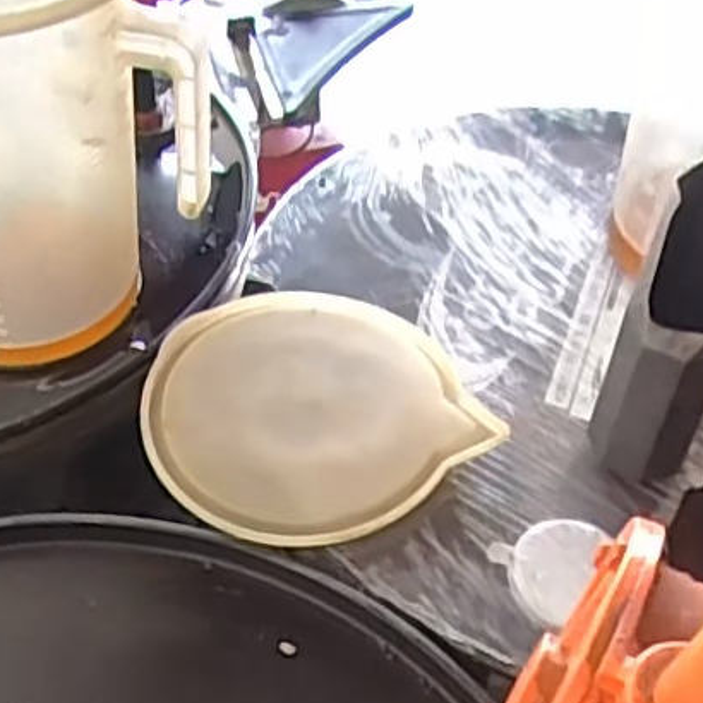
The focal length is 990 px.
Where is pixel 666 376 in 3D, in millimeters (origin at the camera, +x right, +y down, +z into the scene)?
(177, 13, 572)

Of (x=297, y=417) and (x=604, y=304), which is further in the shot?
(x=604, y=304)

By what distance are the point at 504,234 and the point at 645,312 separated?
0.867 ft

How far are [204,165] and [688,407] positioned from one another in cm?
32.2

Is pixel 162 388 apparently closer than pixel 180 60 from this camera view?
No

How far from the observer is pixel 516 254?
808mm

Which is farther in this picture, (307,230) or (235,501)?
(307,230)

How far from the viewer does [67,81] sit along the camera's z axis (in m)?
0.521

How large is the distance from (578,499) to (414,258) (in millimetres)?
239

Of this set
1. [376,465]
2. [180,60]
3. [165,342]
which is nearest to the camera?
[180,60]

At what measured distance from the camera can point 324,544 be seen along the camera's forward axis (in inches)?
22.91

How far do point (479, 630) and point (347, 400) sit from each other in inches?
6.70

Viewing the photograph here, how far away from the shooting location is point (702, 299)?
0.664m

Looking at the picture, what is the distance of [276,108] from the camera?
1683 millimetres

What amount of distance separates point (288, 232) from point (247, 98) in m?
0.943

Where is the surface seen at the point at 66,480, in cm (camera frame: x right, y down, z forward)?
(-19.5, 8.8, 67.2)

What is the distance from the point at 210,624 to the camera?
1.842 ft

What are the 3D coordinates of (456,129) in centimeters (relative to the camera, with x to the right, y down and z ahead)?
(9.8, -20.7, 91.0)

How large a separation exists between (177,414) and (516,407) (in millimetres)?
226

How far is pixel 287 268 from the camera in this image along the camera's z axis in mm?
752

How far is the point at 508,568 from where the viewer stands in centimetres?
58.5

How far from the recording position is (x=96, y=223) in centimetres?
65.6

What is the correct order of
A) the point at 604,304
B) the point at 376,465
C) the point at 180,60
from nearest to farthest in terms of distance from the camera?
the point at 180,60, the point at 376,465, the point at 604,304
